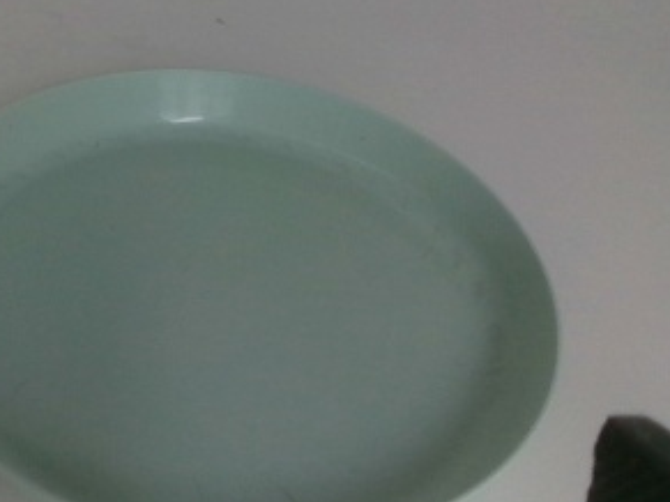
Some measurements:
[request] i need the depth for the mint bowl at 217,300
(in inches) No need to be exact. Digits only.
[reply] 12
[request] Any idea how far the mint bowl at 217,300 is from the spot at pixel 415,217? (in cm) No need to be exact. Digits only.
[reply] 8
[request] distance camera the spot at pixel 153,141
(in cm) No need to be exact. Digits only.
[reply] 36
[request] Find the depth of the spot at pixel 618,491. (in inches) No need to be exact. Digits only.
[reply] 5
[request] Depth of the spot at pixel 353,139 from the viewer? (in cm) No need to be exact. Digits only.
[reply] 37
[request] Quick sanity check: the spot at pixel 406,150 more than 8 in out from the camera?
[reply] yes
